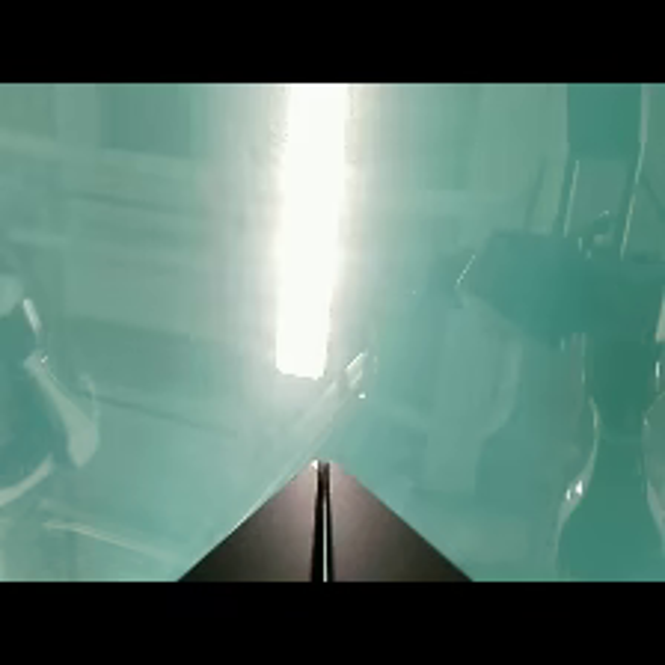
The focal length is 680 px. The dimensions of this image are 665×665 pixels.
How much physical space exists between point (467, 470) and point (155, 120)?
0.603ft

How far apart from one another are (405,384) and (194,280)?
0.096 m

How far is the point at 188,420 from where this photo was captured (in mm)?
308

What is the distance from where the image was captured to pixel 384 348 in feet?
0.868

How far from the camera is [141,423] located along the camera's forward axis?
0.317 meters

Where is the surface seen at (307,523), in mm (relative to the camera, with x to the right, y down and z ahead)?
(4, 29, 129)

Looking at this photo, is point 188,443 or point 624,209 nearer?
point 624,209

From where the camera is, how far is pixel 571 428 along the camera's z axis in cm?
25.2

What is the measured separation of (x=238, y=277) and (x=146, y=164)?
0.058 meters

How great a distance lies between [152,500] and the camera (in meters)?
0.331

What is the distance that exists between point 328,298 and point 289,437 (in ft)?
0.215

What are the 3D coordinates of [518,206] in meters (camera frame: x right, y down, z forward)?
(0.078, -0.055, 0.231)

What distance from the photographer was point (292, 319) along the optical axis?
0.896 feet

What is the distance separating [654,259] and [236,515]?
201 mm

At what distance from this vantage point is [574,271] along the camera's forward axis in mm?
233

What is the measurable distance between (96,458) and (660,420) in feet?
0.804

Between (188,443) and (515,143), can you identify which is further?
(188,443)

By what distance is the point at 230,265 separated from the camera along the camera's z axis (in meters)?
0.274

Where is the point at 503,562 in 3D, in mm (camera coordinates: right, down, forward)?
(88, 79, 280)

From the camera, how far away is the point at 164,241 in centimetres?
28.0
